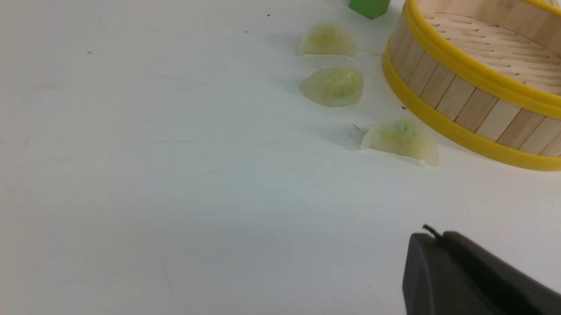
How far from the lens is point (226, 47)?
0.36 m

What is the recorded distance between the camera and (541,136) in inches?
12.15

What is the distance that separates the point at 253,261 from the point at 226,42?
227 millimetres

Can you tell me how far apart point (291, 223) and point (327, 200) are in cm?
3.3

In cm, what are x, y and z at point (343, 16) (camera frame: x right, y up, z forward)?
(7.0, 16.8, 45.6)

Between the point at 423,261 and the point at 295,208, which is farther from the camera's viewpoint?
the point at 295,208

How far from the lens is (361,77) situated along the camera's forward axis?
350 mm

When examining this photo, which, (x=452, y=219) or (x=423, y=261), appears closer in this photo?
(x=423, y=261)

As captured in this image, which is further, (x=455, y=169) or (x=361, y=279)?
(x=455, y=169)

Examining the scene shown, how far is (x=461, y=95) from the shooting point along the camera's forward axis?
0.31 metres

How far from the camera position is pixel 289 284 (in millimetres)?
214

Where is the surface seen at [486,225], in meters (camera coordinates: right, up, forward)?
(0.140, -0.044, 0.274)

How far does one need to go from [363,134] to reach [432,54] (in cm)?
8.6

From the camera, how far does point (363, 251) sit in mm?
239

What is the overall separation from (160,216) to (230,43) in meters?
0.20

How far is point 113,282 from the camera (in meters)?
0.20

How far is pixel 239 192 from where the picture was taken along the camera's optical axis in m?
0.25

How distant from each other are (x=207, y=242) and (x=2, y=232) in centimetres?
10.3

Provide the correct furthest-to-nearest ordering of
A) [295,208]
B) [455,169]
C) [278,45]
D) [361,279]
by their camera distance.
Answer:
[278,45]
[455,169]
[295,208]
[361,279]

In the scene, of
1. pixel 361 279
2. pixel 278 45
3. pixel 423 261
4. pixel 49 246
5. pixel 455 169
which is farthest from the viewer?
pixel 278 45

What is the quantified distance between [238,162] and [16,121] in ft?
0.47

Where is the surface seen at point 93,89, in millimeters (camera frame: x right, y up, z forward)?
(-137, 53, 289)

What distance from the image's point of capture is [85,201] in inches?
8.82
